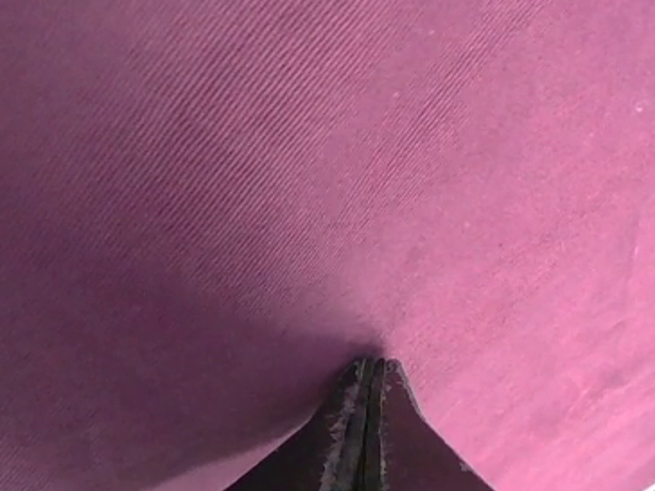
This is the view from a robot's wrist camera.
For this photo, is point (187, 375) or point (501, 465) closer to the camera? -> point (187, 375)
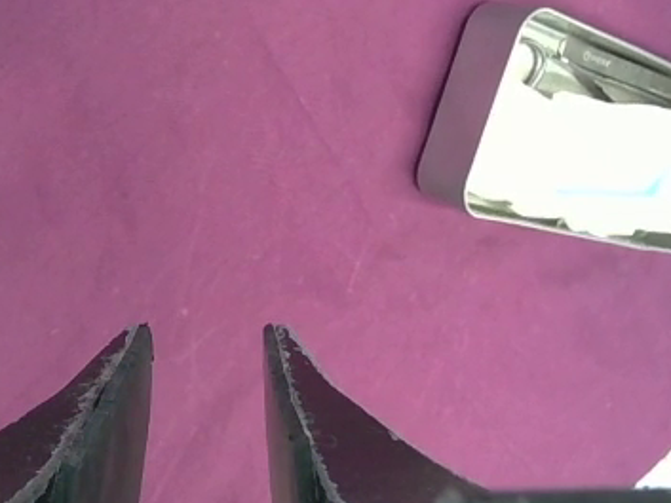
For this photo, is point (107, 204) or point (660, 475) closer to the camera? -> point (107, 204)
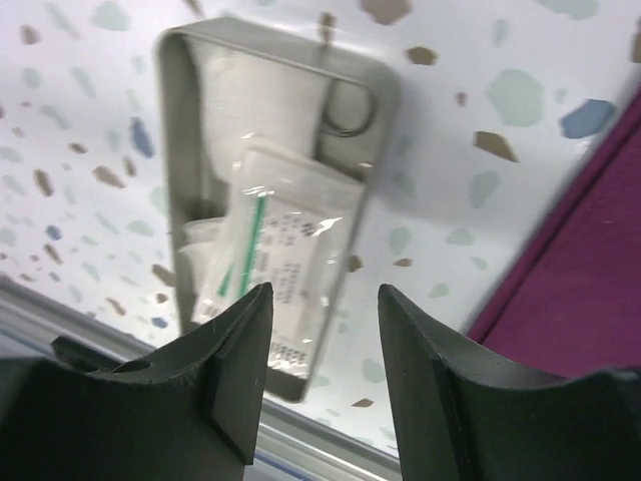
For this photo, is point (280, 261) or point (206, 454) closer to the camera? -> point (206, 454)
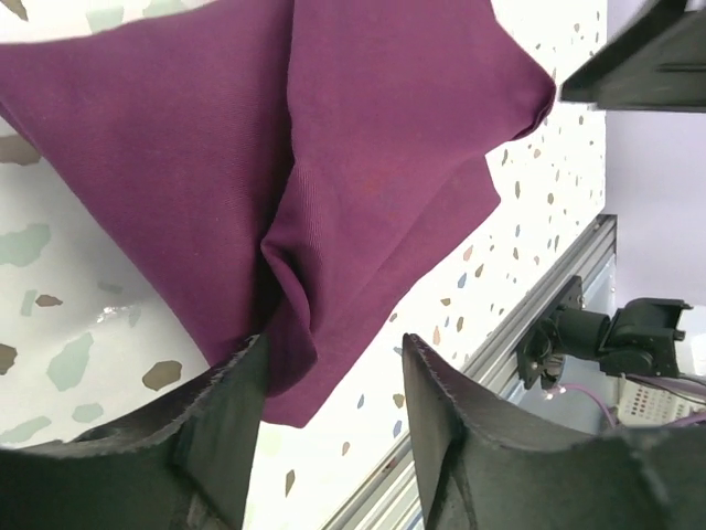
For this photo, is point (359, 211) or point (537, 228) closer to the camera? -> point (359, 211)
